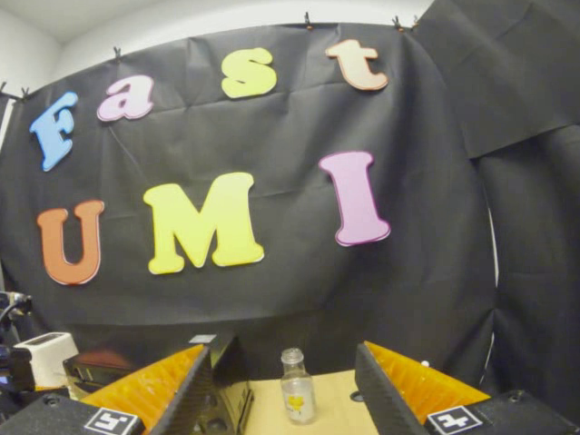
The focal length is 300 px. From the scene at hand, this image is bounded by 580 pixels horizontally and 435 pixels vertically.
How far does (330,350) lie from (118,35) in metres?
2.071

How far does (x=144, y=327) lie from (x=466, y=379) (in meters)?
1.069

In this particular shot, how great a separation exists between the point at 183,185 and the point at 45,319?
79.9 centimetres

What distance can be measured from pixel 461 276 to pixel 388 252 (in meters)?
0.251

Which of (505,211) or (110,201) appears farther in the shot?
(110,201)

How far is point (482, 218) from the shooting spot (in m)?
0.769

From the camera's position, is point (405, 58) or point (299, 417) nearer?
point (299, 417)

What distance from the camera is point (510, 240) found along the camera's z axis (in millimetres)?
669

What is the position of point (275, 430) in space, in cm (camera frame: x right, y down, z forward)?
(-2.3, 46.5, 42.9)

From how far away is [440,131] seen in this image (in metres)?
0.840

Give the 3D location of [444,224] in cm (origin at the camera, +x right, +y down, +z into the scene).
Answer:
(45.8, 1.8, 78.9)

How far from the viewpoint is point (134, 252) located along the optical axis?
801 mm

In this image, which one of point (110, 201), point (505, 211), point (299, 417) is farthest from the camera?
point (110, 201)

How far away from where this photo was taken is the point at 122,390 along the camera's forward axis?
3.27 inches

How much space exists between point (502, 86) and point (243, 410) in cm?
115.1

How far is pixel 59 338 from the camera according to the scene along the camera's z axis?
0.654 m

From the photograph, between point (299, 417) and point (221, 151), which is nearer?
point (299, 417)

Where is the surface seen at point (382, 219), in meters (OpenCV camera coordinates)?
(0.264, 0.003, 0.810)

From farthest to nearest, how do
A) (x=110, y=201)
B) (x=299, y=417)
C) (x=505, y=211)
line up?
(x=110, y=201) → (x=505, y=211) → (x=299, y=417)

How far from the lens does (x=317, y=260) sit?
2.600ft

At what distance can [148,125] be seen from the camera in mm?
870

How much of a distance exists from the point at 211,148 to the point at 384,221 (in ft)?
1.874

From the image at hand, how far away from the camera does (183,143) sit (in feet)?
2.837
